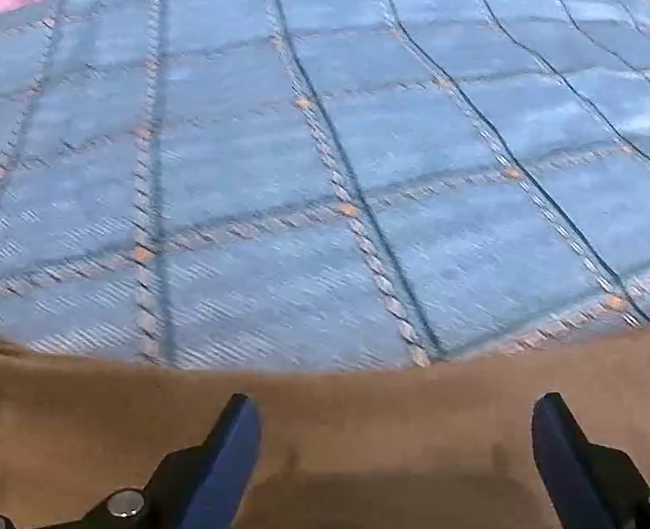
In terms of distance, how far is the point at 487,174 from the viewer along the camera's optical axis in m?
0.345

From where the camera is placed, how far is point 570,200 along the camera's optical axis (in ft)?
1.076

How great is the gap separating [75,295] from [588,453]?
265 millimetres

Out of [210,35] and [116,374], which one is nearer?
[116,374]

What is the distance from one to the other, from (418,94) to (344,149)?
0.358ft

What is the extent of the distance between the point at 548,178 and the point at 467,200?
0.251ft

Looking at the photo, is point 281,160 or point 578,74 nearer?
point 281,160

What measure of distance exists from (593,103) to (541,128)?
97mm

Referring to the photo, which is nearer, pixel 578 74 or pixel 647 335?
pixel 647 335

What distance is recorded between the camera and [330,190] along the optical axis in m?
0.328

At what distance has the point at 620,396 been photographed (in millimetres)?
202

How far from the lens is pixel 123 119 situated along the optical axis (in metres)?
0.381

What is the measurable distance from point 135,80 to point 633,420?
0.464 metres

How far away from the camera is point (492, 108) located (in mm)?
407

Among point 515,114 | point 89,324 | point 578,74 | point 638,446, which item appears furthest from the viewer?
point 578,74

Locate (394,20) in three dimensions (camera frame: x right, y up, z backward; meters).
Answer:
(0.071, 0.276, -0.518)

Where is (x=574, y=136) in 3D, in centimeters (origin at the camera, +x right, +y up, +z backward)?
(21.1, 11.2, -38.4)

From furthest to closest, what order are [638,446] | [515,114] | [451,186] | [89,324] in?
[515,114], [451,186], [89,324], [638,446]

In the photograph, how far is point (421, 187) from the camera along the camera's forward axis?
1.092 ft

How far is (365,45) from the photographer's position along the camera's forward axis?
0.475m

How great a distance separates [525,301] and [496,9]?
46.0 cm

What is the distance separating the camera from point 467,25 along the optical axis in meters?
0.526

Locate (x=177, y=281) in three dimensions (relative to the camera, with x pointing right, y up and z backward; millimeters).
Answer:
(-82, -9, -273)
